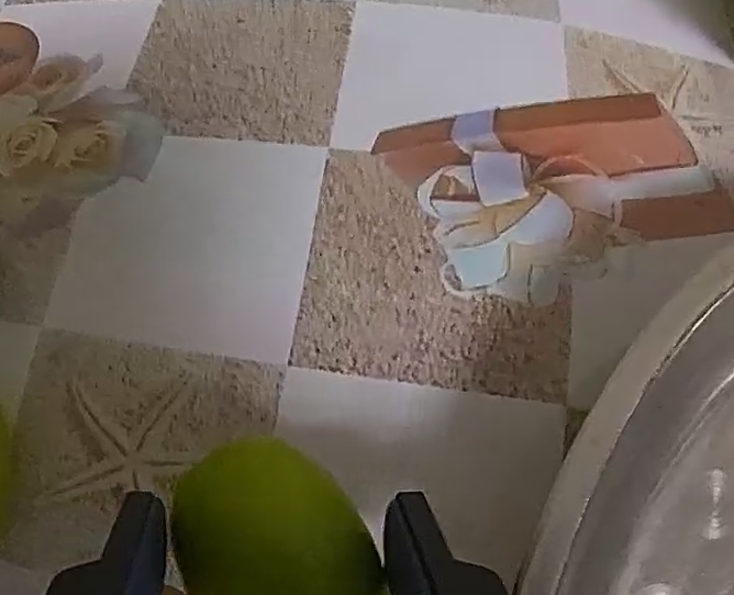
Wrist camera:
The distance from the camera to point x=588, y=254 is 6.6 inches.
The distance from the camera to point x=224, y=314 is 6.3 inches.
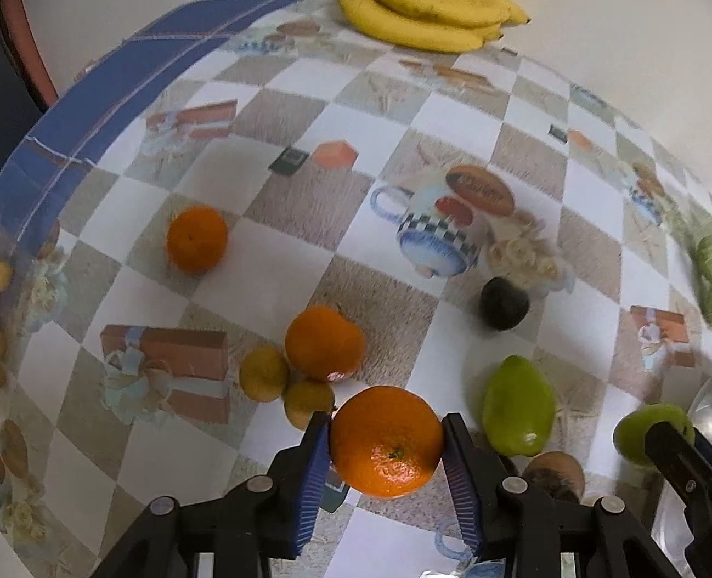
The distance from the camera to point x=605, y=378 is 6.9 inches.
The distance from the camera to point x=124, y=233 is 7.8 inches.
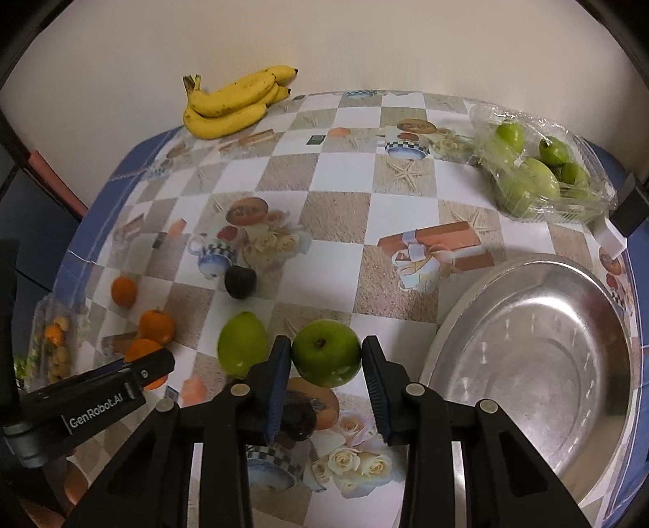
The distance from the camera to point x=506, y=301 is 6.2 inches.
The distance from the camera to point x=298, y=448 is 5.8 inches.
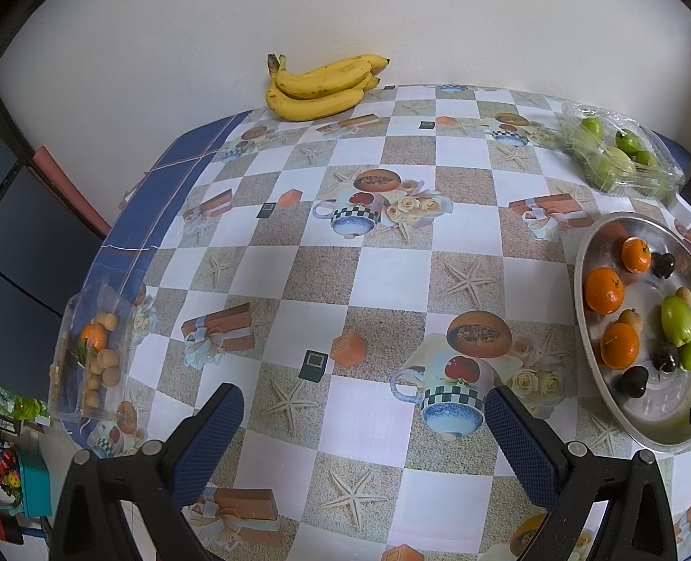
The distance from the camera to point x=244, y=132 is 18.9 inches.
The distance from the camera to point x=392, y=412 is 7.6 inches.
